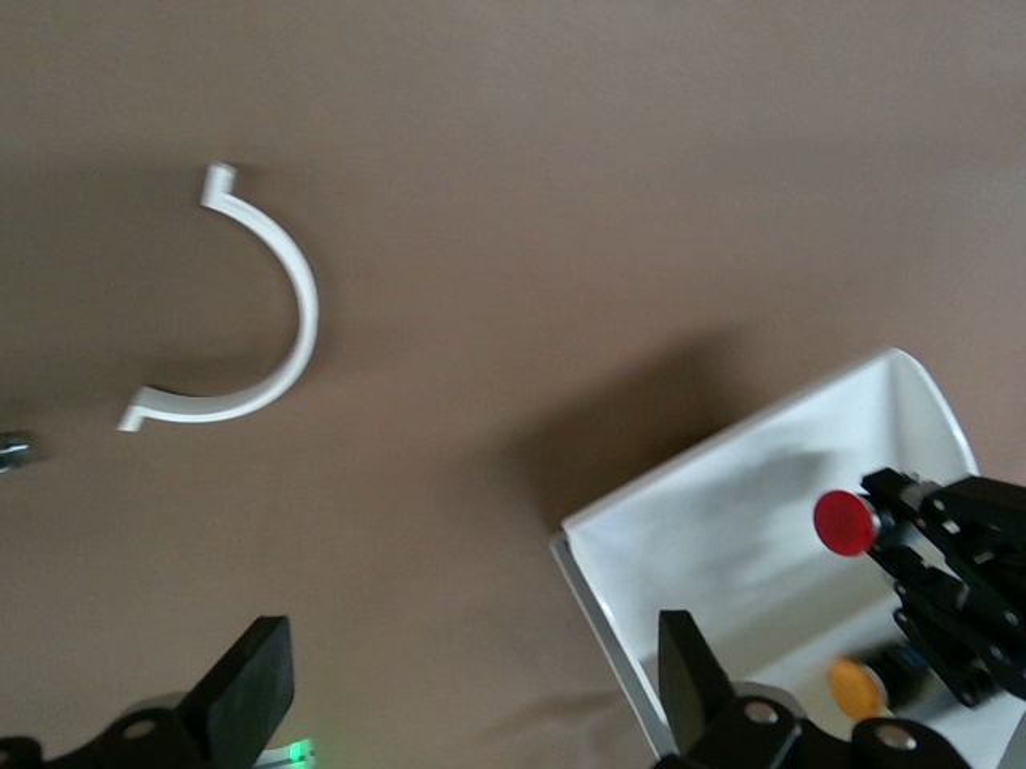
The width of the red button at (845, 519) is 4 centimeters.
